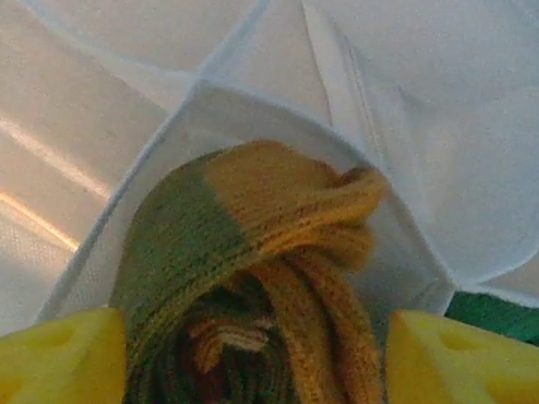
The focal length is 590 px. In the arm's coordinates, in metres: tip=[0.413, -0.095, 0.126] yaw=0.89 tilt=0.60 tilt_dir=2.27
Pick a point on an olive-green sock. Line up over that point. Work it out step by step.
Olive-green sock: at (246, 346)
Going straight down, the gripper lands at: (245, 324)
Error right in the picture ≈ 0.001 m
Error up in the picture ≈ -0.004 m
Picture right, in the arm's axes = (cos(yaw), sin(yaw)) = (cos(0.89), sin(0.89)) = (0.629, 0.777)
Picture up, in the arm's axes = (-sin(yaw), cos(yaw)) = (-0.777, 0.629)
Move = error right × picture right + error up × picture up = 0.001 × (0.629, 0.777) + (-0.004) × (-0.777, 0.629) = (0.004, -0.002) m
New position = tip + move = (0.413, -0.095) + (0.004, -0.002) = (0.417, -0.097) m
Length of the move = √(0.004² + (-0.002)²) = 0.004 m
Lined up before moving (within 0.02 m)? 0.004 < 0.02, so yes
